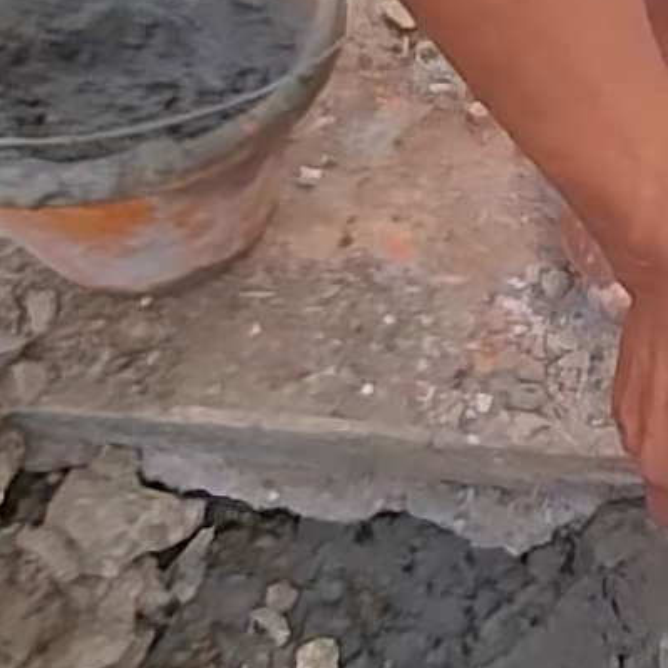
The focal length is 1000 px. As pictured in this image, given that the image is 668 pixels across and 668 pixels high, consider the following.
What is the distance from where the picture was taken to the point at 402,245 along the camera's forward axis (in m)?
0.627

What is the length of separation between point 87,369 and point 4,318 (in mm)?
64

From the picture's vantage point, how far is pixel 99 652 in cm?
63.1

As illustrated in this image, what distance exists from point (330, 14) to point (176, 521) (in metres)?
0.327

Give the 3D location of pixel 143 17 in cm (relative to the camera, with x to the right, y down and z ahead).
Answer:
(-10.8, -18.5, 61.2)

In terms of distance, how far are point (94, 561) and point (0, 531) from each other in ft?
0.196

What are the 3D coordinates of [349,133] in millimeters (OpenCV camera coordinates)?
(12, -132, 668)

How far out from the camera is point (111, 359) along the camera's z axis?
603 mm

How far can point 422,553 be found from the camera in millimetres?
709

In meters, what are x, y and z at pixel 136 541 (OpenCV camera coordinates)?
(-0.118, 0.128, 0.642)

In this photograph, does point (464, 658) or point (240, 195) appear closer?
point (240, 195)

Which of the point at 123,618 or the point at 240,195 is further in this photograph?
the point at 123,618

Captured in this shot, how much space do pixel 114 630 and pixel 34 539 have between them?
0.259ft

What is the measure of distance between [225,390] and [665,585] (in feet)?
0.924

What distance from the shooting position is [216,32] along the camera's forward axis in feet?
1.967

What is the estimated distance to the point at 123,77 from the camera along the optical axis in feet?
1.975

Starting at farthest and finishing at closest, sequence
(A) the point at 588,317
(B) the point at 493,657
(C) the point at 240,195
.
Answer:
(B) the point at 493,657
(A) the point at 588,317
(C) the point at 240,195

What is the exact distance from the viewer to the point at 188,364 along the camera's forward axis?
602 mm

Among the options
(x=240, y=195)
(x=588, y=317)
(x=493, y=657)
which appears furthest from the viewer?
(x=493, y=657)

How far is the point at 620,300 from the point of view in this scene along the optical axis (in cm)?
55.3

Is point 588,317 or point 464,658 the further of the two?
point 464,658

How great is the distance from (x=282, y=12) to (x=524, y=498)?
325 millimetres

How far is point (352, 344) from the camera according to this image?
599mm
